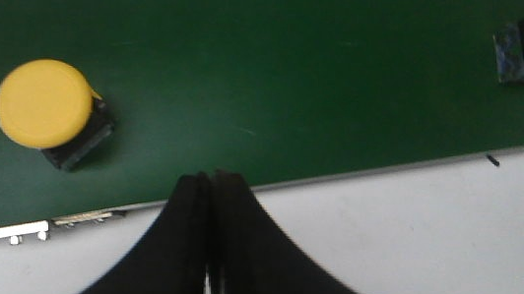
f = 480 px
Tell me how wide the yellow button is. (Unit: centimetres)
around 4.3cm
